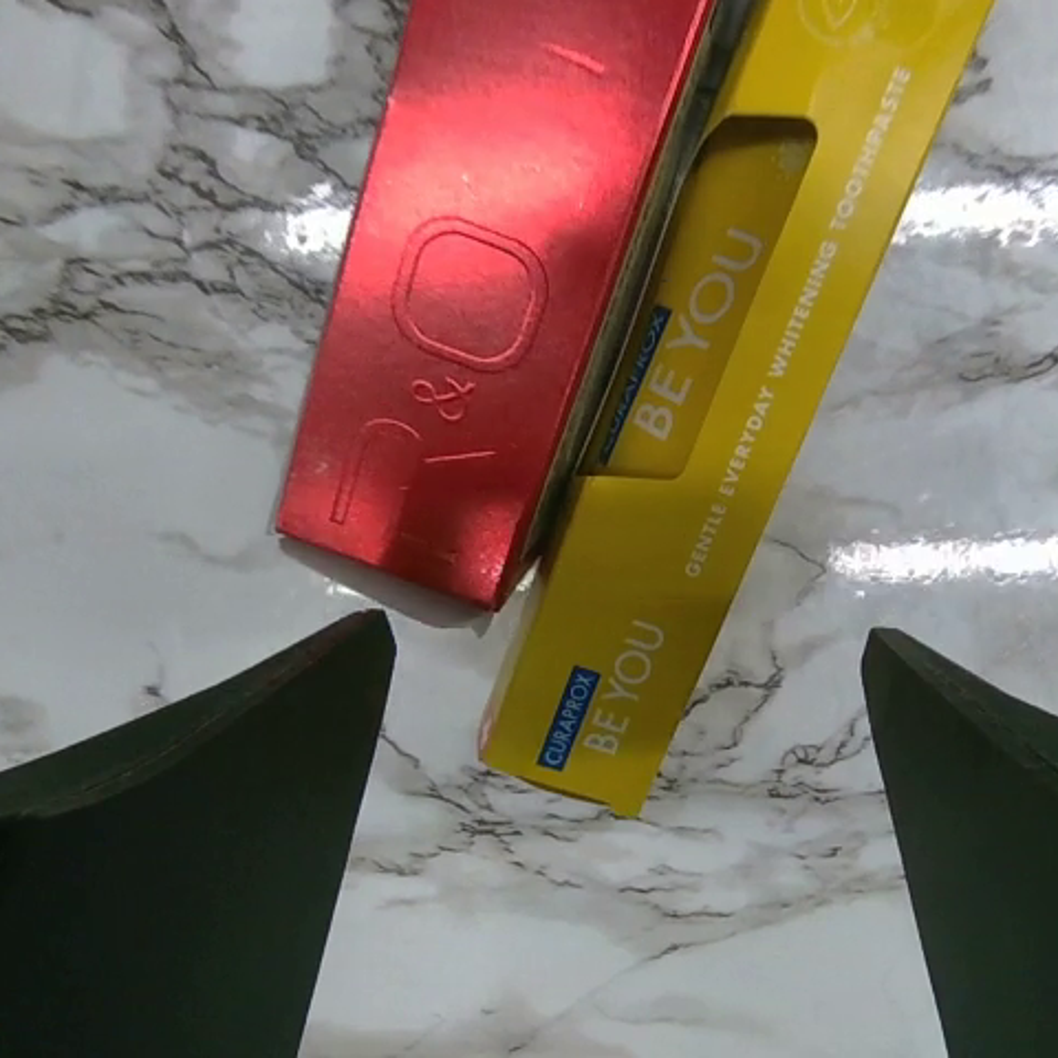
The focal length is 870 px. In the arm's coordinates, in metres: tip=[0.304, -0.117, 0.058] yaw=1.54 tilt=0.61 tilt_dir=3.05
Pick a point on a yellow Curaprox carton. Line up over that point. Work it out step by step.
Yellow Curaprox carton: at (838, 89)
Where the gripper would land: (619, 630)
Offset right in the picture ≈ 0.034 m
Offset up in the picture ≈ 0.089 m
Picture right, in the arm's axes = (cos(yaw), sin(yaw)) = (cos(1.54), sin(1.54)) = (0.031, 1.000)
Picture up, in the arm's axes = (-sin(yaw), cos(yaw)) = (-1.000, 0.031)
Move = offset right · picture right + offset up · picture up = 0.034 · (0.031, 1.000) + 0.089 · (-1.000, 0.031) = (-0.088, 0.037) m
Goal = tip + move = (0.304, -0.117) + (-0.088, 0.037) = (0.216, -0.080) m
Length of the move = √((-0.088)² + 0.037²) = 0.095 m
Lined up before the move (within 0.02 m)? 0.095 ≥ 0.02, so no
